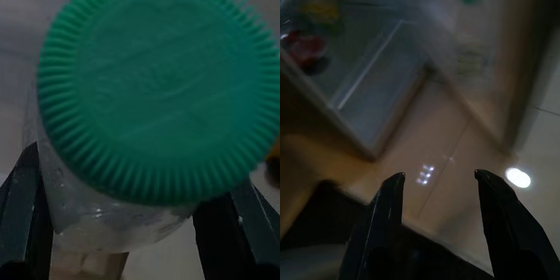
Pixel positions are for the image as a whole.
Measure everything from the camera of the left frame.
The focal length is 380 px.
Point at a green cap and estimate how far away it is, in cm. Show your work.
Location: (164, 80)
Edge pixels: (72, 0), (246, 174)
Size in pixels = √((246 - 72)² + (174 - 0)²) = 246 px
Physical size ≈ 4.0 cm
Distance from the camera = focal length × physical size / size in pixels = 380 × 4.0 / 246 = 6.2 cm
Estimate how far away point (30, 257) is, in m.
0.069
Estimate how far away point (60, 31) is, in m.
0.063
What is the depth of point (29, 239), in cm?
7.0
